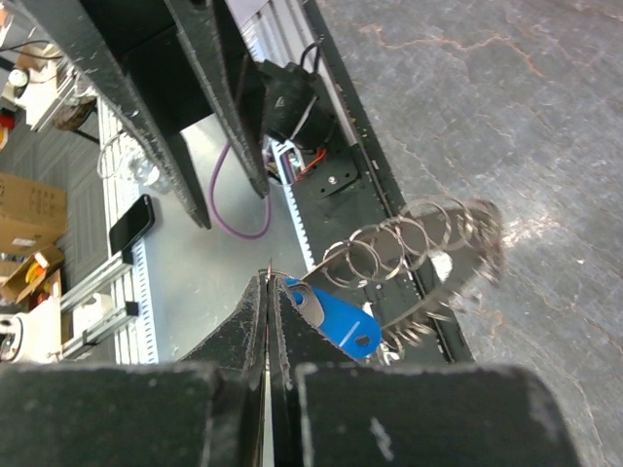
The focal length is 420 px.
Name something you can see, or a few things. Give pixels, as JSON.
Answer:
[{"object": "tiny blue-headed key", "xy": [336, 319]}]

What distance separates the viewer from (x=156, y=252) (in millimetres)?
775

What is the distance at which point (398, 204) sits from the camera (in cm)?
52.5

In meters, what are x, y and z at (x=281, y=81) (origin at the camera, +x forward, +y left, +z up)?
(0.482, 0.035, 0.175)

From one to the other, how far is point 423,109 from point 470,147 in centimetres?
8.2

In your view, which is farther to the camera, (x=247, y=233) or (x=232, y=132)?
(x=247, y=233)

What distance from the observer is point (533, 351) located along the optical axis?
1.354 ft

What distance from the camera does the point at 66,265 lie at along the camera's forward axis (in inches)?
103.63

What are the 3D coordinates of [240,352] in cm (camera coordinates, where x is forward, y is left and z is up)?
(8.1, 1.4, -2.3)

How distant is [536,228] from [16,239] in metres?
3.107

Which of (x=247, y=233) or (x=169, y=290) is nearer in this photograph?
(x=247, y=233)

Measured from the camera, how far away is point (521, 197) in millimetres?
448

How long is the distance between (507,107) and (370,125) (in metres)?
0.165

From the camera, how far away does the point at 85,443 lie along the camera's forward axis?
0.029 metres

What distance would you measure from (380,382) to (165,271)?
2.504 ft

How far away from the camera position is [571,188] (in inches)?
16.74

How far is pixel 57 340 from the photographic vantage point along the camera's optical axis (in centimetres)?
86.1

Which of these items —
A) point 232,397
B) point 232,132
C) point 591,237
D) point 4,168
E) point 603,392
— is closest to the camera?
point 232,397
